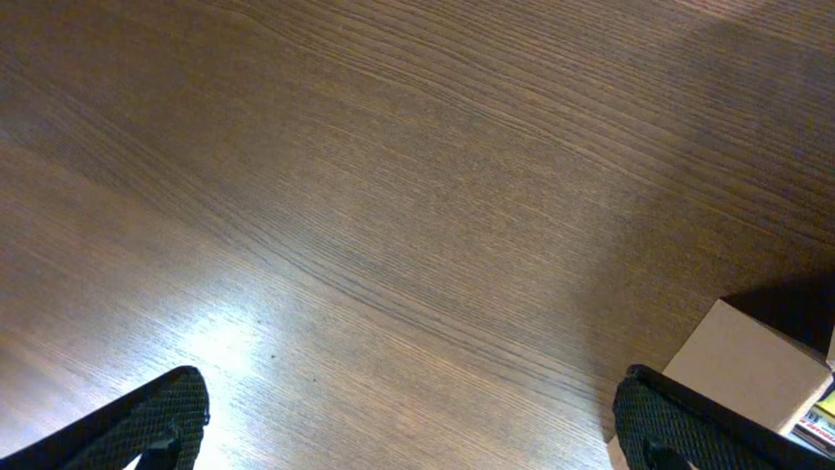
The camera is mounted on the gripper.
gripper advance to level with the box at (740, 363) (millimeters): 105
the box at (740, 363) L/R: right
